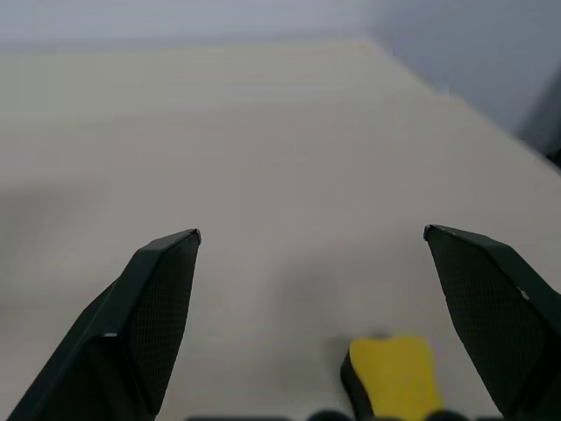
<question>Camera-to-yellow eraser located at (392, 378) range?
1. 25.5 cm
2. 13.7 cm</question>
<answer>2</answer>
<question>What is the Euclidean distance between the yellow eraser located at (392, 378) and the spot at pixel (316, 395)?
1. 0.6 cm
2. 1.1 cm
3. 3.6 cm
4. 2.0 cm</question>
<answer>3</answer>
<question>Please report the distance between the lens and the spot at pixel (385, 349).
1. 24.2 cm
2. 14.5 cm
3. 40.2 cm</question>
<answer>2</answer>
